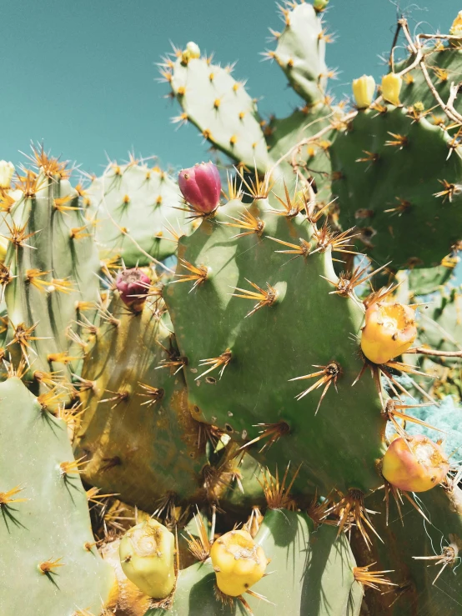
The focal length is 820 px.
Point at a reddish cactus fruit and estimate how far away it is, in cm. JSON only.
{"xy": [414, 463], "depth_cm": 59.6}
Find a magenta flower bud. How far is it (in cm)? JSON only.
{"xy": [201, 187], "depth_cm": 73.5}
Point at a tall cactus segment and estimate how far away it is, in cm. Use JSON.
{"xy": [293, 340], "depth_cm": 68.0}
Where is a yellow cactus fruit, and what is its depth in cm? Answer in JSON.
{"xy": [149, 558], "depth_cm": 61.6}
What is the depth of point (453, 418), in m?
0.894
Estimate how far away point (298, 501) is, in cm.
72.9
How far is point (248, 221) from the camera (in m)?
0.728
